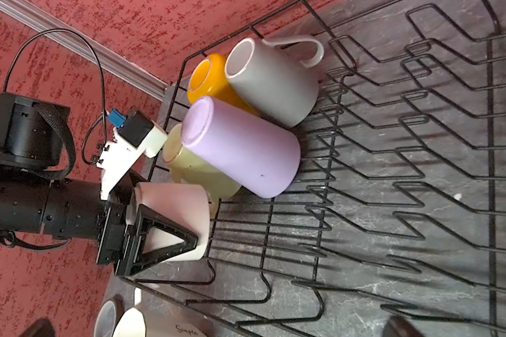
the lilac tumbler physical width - 7.0 centimetres
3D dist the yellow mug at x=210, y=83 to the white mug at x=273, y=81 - 9.8 centimetres
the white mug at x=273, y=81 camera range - 41.7 centimetres
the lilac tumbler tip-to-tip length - 14.3 centimetres
